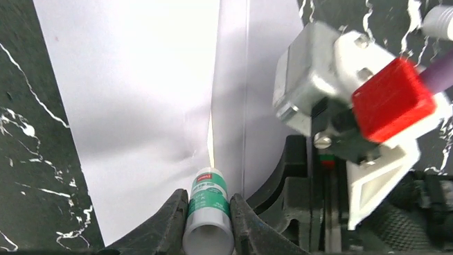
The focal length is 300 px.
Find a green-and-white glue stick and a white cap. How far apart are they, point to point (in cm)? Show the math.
Green-and-white glue stick: at (207, 238), depth ≈ 11.1 cm
White cap: at (448, 23), depth ≈ 19.5 cm
Gap in the image plane ≈ 19.8 cm
Depth gap = 19.5 − 11.1 = 8.4 cm
Total distance = √(gap in the image plane² + depth gap²) = √(19.8² + 8.4²) = 21.5 cm
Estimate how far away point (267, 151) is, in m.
0.23
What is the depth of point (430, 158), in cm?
28.8
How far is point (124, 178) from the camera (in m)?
0.20
